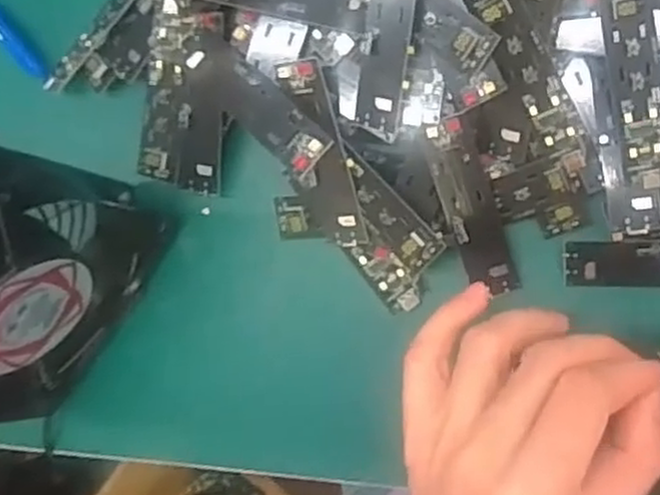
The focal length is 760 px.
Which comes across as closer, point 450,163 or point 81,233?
point 450,163

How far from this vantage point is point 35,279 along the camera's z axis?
34.8 cm

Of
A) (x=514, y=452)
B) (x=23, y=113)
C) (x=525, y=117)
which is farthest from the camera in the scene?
(x=23, y=113)

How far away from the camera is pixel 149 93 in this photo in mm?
401

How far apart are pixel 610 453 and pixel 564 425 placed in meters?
0.039

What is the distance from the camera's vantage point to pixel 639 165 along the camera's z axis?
1.057ft

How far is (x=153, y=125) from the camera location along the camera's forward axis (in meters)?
0.405

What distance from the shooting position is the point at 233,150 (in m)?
0.395

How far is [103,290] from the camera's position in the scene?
1.359 ft

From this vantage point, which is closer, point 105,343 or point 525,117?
point 525,117

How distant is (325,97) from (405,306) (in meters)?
0.110

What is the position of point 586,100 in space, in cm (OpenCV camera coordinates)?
(12.0, -6.9, 33.7)

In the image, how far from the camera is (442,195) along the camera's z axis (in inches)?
13.83

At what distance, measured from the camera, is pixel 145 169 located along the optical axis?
1.352 feet

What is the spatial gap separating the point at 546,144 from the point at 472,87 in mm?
45

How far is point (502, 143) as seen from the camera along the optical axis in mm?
349

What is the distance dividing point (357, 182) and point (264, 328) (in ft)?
0.321

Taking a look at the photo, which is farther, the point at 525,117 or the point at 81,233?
the point at 81,233

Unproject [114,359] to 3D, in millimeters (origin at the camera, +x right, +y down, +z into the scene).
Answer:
(-108, 56, 421)

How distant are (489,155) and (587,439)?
148 millimetres

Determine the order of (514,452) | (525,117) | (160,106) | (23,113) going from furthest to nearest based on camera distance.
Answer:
(23,113)
(160,106)
(525,117)
(514,452)

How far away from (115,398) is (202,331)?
56 millimetres

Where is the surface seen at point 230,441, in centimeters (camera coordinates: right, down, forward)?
(-4.9, 9.9, 41.4)
